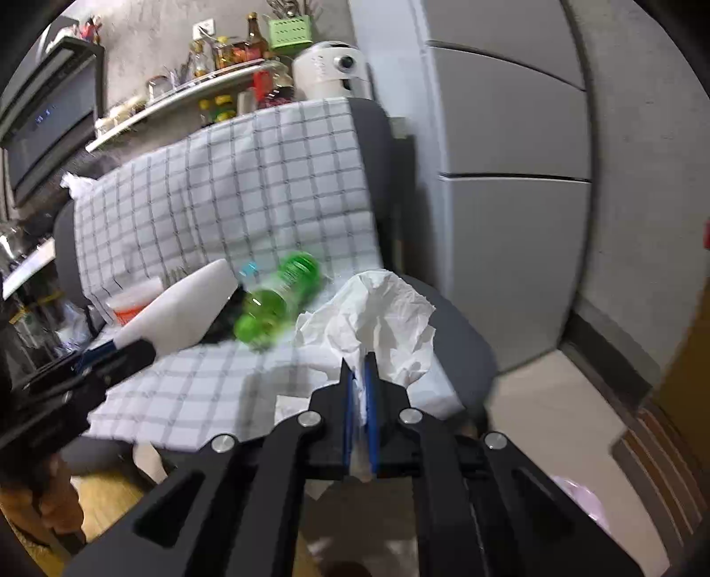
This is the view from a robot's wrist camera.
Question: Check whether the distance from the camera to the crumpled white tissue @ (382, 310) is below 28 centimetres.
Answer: yes

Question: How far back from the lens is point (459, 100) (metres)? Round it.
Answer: 0.37 metres, roughly.

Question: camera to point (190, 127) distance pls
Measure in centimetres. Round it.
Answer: I'd say 70 centimetres.

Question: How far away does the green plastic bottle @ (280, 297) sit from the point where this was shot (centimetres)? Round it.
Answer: Approximately 35 centimetres.

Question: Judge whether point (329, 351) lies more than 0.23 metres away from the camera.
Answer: no

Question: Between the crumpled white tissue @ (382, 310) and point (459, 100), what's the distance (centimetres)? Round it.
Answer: Estimated: 46 centimetres.

